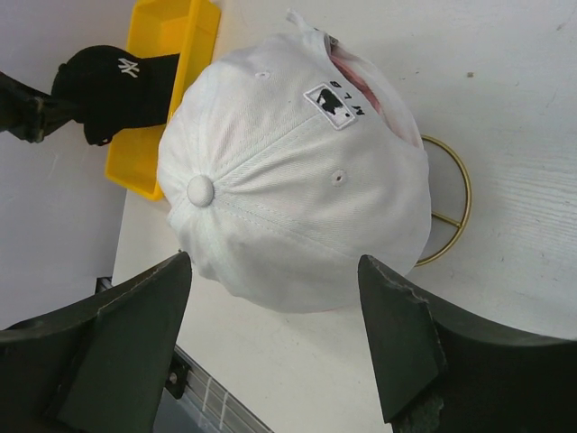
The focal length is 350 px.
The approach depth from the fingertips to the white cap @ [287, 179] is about 2.0 inches.
